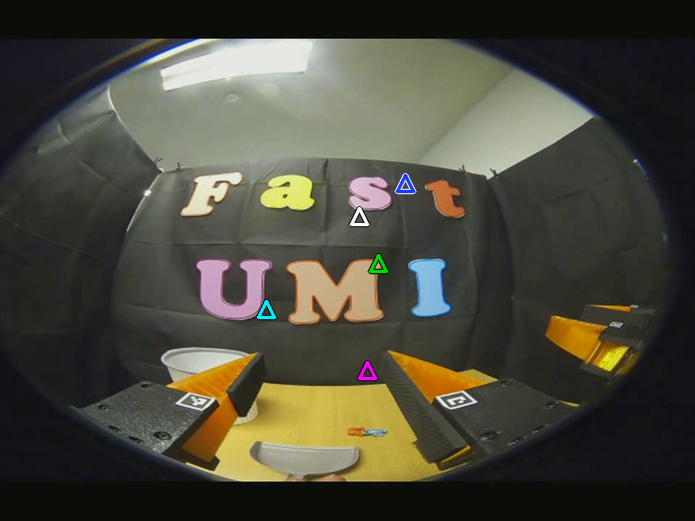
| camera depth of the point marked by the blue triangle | 70.0 cm |
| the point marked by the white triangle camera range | 64.7 cm |
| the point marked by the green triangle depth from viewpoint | 62.4 cm |
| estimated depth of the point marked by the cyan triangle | 56.7 cm |
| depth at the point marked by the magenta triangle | 56.8 cm |
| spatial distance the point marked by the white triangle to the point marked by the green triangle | 16.1 cm |
